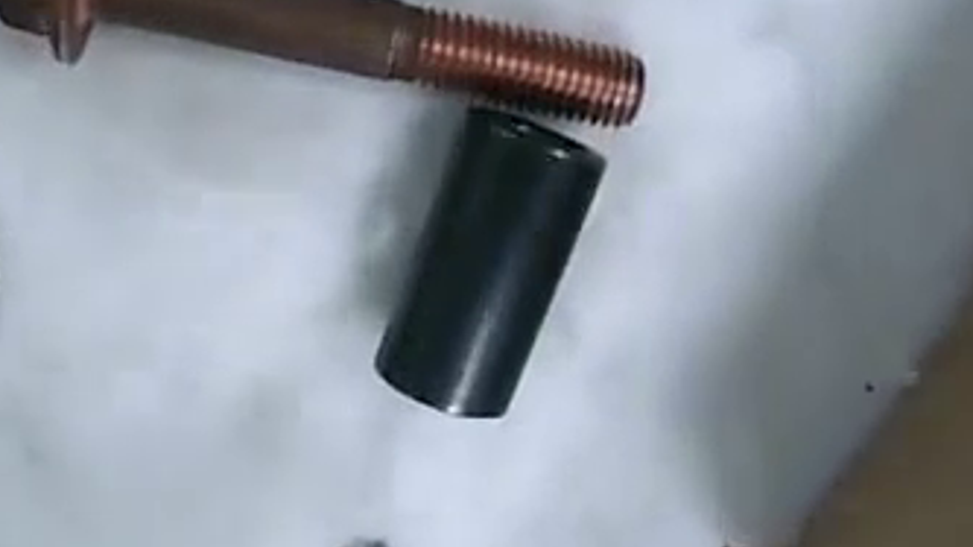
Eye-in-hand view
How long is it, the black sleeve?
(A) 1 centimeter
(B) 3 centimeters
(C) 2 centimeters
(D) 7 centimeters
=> (B)
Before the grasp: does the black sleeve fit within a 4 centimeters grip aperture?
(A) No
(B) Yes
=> (B)
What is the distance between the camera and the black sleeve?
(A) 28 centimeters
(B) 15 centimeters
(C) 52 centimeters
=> (B)
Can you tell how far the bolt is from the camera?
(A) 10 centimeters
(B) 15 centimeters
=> (B)
